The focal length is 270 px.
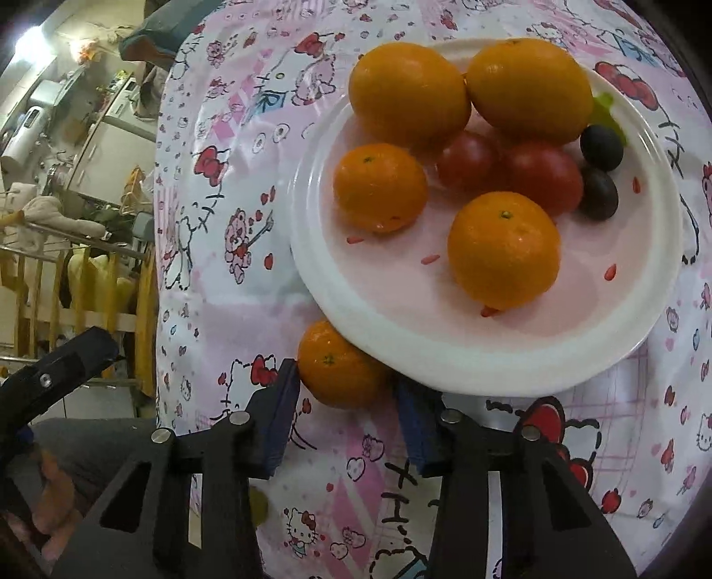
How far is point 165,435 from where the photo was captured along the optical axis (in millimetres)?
64

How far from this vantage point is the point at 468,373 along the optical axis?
3.17 inches

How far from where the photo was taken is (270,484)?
140 millimetres

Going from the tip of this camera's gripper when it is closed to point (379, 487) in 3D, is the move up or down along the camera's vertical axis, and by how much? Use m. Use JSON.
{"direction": "down", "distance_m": 0.057}

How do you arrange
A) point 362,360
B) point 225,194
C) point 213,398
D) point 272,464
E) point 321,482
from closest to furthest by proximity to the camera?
point 272,464
point 362,360
point 321,482
point 213,398
point 225,194

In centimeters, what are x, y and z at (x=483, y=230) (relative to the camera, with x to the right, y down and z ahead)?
(4.6, -2.2, 8.2)

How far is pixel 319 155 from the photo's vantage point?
142 mm

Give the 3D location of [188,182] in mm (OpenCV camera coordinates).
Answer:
(-142, -103, 203)

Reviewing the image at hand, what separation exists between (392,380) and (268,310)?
8.8 cm

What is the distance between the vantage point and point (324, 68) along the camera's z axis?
0.17 metres

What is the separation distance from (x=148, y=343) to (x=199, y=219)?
1.29 m

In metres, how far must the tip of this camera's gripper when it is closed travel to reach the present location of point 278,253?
0.08

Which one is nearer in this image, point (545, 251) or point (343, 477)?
point (545, 251)

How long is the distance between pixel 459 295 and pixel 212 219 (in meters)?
0.18

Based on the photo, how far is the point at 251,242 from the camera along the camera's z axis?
0.17 meters

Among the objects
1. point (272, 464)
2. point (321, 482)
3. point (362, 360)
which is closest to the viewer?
point (272, 464)

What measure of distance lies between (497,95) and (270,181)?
0.15m

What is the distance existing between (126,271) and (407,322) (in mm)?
2128

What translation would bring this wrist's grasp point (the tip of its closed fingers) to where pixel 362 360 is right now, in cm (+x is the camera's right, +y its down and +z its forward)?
(0.6, -1.2, -2.5)

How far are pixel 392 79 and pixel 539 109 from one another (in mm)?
65

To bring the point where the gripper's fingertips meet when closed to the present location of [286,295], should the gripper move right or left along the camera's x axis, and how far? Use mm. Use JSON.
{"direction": "left", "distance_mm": 35}

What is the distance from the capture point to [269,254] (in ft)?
0.55

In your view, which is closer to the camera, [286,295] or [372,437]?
[372,437]

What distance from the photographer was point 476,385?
76 mm

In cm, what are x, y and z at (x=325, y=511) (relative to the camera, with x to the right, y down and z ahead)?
(-1.0, 11.8, 11.7)

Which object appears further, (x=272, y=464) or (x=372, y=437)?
(x=372, y=437)

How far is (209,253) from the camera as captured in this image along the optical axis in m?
0.19
